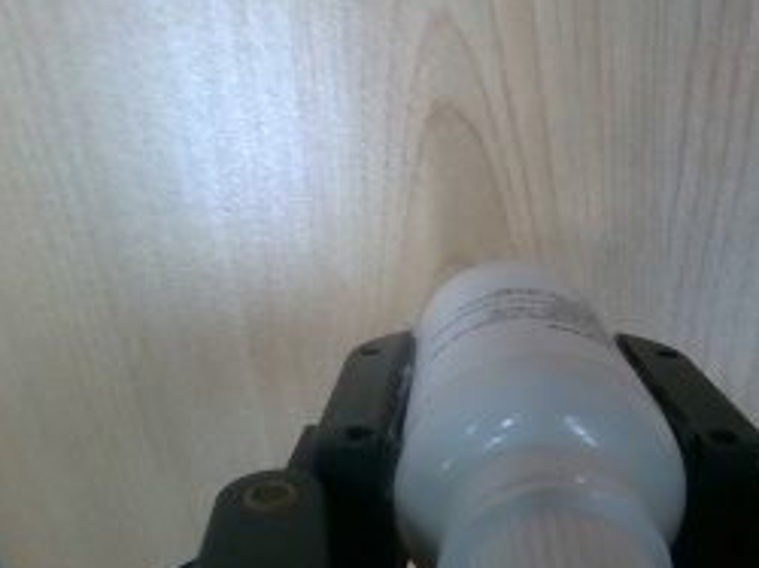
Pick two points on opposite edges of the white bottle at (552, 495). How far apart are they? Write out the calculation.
Actual size ≈ 3.2 cm
Endpoints: (396, 495), (684, 495)
Apparent size = 684 - 396 = 288 px
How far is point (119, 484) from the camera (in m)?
0.163
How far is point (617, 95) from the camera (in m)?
0.124
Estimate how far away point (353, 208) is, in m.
0.133
